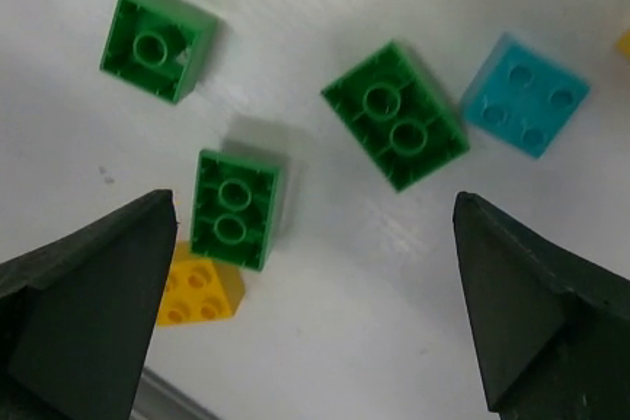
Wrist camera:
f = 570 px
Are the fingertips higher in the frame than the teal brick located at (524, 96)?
no
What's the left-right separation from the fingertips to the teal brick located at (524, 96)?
7.0 centimeters to the right
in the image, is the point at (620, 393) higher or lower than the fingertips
lower
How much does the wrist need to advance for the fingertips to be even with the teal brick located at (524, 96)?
5.3 centimeters
